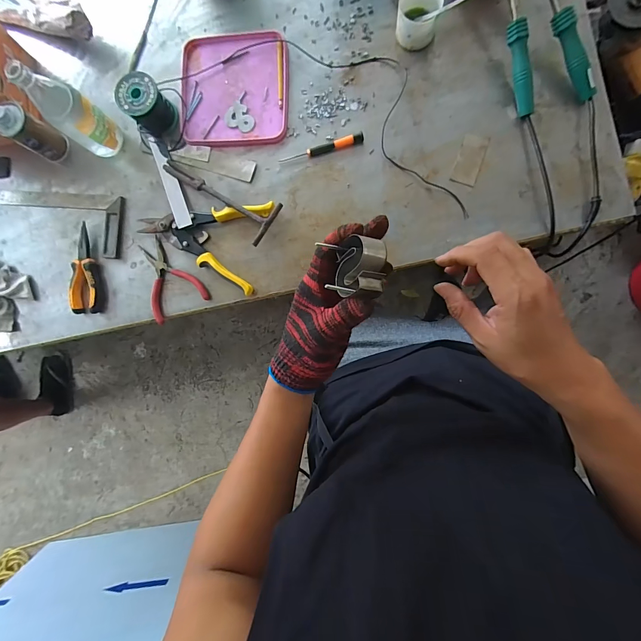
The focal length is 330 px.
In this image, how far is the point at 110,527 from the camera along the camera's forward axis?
1401 millimetres

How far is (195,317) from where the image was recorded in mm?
1358

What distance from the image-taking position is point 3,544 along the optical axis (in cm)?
143.5

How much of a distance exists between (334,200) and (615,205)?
1.422 feet

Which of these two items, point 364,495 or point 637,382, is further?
point 637,382

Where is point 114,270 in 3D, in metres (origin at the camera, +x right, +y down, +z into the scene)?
(-0.371, -0.091, 0.601)

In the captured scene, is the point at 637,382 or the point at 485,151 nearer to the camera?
the point at 485,151

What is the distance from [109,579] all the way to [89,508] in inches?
14.24

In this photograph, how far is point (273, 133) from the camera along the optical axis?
1.875 feet

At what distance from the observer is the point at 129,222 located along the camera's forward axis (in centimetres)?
59.9

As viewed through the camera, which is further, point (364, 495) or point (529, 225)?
point (529, 225)

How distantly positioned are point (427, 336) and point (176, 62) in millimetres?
646

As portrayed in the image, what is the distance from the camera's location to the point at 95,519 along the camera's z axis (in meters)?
1.397

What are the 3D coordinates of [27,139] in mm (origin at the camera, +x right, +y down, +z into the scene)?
(-485, -300, 551)

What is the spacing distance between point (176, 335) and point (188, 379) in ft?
0.608

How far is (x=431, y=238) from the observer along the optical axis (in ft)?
1.780

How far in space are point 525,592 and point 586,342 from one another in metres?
1.366

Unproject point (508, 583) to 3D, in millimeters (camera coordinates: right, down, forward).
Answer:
(120, 169, 214)

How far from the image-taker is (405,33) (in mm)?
520

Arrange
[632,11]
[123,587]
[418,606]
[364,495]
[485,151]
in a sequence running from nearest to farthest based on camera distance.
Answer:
1. [418,606]
2. [364,495]
3. [485,151]
4. [632,11]
5. [123,587]

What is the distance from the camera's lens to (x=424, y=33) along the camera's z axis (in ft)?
1.668

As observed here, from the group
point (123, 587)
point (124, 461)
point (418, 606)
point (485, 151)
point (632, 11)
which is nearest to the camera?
point (418, 606)

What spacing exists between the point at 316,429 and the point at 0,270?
651 mm
